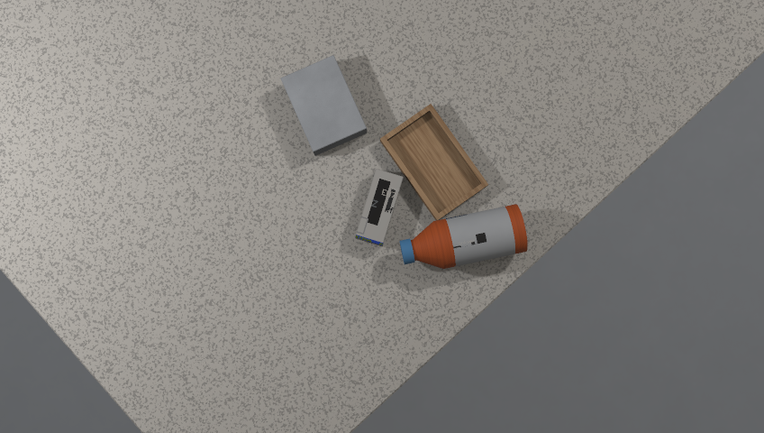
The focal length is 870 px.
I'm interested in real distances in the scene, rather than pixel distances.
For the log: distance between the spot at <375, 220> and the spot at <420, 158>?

100 mm

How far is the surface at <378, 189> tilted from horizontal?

0°

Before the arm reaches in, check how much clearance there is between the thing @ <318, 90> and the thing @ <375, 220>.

49 mm

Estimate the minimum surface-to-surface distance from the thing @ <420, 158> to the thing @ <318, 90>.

19 mm

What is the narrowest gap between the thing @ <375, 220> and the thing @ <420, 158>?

4 mm

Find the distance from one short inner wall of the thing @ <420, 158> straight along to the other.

112 mm

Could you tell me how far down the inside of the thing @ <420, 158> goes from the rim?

12 mm

